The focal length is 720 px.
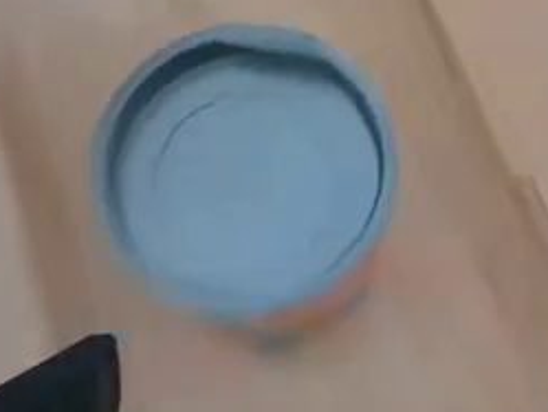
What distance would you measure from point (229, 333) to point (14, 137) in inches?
3.55

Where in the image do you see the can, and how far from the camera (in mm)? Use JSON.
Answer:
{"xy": [245, 186], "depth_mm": 148}

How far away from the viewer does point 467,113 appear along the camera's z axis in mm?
207

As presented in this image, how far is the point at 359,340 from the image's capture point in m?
0.189

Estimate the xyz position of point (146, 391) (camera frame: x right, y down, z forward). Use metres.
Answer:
(-0.034, 0.049, 0.189)

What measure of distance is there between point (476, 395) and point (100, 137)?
0.113m

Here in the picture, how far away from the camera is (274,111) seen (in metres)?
0.152

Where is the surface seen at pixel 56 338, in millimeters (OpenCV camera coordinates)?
(-60, 37, 197)

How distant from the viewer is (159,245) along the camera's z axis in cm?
14.6

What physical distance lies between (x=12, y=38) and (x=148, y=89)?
0.098m

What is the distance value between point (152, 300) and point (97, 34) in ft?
0.287

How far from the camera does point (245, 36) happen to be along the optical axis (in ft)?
0.505

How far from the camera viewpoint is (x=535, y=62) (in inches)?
8.28

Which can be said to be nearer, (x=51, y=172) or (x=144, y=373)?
(x=144, y=373)

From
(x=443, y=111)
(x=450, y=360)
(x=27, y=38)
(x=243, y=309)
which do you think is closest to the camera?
(x=243, y=309)

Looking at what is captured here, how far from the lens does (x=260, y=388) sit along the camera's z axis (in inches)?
7.36

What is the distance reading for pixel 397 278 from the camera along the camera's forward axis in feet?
0.634
